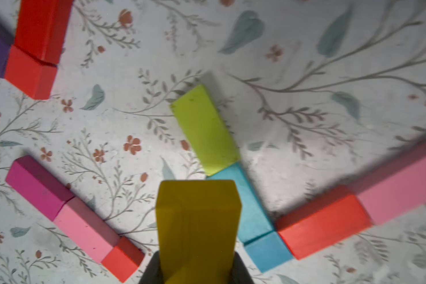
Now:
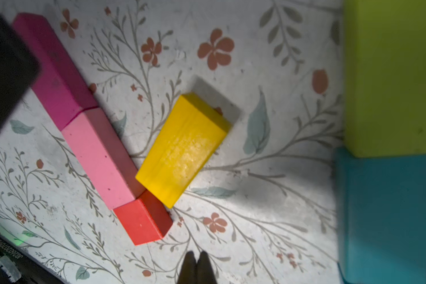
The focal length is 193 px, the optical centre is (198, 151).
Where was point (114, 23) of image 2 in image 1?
[74, 147]
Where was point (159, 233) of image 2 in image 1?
[136, 265]
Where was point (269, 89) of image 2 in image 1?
[165, 155]
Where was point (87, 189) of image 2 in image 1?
[80, 258]
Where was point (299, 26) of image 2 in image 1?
[165, 124]
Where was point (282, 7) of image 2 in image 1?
[154, 119]
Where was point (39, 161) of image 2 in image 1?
[38, 251]
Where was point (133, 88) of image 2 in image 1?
[94, 177]
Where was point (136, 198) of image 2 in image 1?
[113, 246]
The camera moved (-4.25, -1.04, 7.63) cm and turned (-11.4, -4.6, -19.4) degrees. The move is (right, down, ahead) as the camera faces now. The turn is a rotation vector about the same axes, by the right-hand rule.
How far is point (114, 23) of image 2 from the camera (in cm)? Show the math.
Match in image 1: (74, 147)
Lens distortion: small, but non-square pixels can throw off triangulation
Depth ≈ 10.6 cm
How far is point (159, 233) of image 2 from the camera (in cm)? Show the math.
Match in image 1: (136, 265)
Lens distortion: small, but non-square pixels can throw off triangulation
Depth ≈ 12.7 cm
